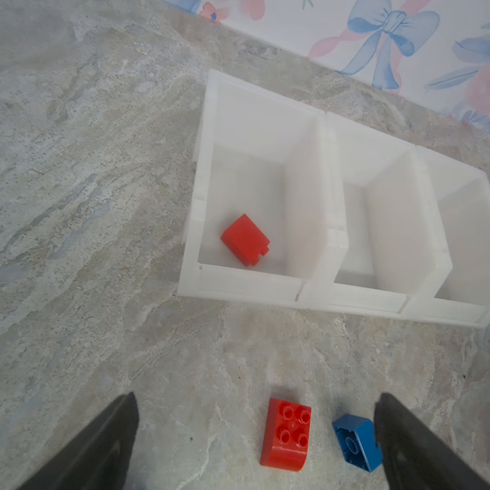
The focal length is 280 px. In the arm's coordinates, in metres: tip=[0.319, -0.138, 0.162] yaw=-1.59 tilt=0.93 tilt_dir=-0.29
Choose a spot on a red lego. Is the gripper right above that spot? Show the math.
Red lego: pixel (287, 433)
Going straight down, the gripper lands at: (189, 394)
Error right in the image ≈ 0.076 m
Error up in the image ≈ -0.028 m
Image right, in the arm's axes = (cos(yaw), sin(yaw)) = (cos(-1.59), sin(-1.59)) = (-0.019, -1.000)
Image up, in the arm's axes = (-sin(yaw), cos(yaw)) = (1.000, -0.019)
Move = error right × image right + error up × image up = 0.076 × (-0.019, -1.000) + (-0.028) × (1.000, -0.019) = (-0.029, -0.075) m
Target = tip + move = (0.319, -0.138) + (-0.029, -0.075) = (0.290, -0.213) m
Distance to move = √((-0.029)² + (-0.075)²) = 0.080 m
Lined up (within 0.02 m)? 0.080 ≥ 0.02, so no
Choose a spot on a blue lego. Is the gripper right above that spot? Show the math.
Blue lego: pixel (353, 427)
Going straight down, the gripper lands at: (189, 394)
Error right in the image ≈ 0.137 m
Error up in the image ≈ -0.027 m
Image right, in the arm's axes = (cos(yaw), sin(yaw)) = (cos(-1.59), sin(-1.59)) = (-0.019, -1.000)
Image up, in the arm's axes = (-sin(yaw), cos(yaw)) = (1.000, -0.019)
Move = error right × image right + error up × image up = 0.137 × (-0.019, -1.000) + (-0.027) × (1.000, -0.019) = (-0.030, -0.136) m
Target = tip + move = (0.319, -0.138) + (-0.030, -0.136) = (0.289, -0.274) m
Distance to move = √((-0.030)² + (-0.136)²) = 0.139 m
Lined up (within 0.02 m)? 0.139 ≥ 0.02, so no
